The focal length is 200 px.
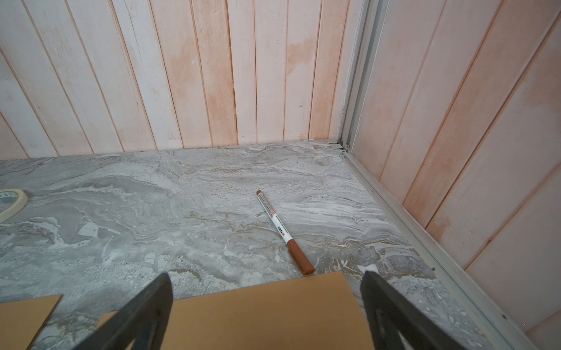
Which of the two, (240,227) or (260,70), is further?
(260,70)

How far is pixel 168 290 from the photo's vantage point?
3.64 inches

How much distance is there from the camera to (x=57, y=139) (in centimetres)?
46.3

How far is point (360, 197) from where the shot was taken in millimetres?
320

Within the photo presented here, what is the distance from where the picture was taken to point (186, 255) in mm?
238

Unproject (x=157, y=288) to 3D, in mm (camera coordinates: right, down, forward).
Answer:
(-48, 46, 84)

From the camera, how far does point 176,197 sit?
0.33m

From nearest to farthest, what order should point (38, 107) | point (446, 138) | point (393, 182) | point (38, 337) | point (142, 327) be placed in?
point (142, 327), point (38, 337), point (446, 138), point (393, 182), point (38, 107)

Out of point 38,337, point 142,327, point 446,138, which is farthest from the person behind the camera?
point 446,138

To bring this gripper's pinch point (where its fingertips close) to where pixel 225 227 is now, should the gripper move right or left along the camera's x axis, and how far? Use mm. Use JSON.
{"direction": "left", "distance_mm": 62}

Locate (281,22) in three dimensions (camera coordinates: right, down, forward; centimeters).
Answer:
(2.4, -28.1, 39.2)

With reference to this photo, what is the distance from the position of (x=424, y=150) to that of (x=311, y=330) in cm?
30.5

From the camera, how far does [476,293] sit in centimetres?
22.7

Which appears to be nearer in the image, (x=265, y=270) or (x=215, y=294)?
(x=215, y=294)

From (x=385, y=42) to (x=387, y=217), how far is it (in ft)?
1.05

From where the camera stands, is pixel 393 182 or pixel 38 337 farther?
pixel 393 182

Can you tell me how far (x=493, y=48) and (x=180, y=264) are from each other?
430 mm

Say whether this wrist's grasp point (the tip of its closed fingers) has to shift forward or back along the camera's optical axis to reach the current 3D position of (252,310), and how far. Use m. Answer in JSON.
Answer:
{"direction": "forward", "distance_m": 0.090}

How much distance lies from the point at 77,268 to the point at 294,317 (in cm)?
24.8

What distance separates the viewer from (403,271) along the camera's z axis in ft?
0.71

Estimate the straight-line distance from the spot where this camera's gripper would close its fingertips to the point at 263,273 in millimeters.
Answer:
134

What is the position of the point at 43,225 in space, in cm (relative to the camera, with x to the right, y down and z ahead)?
(-32.3, 7.1, 28.0)

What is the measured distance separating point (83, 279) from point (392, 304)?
0.29 metres

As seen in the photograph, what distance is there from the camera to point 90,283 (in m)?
0.21

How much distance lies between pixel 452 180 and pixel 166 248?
0.39 meters

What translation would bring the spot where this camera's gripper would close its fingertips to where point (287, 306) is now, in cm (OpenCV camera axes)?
(1.7, 6.9, 9.1)

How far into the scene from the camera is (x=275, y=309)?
0.18m
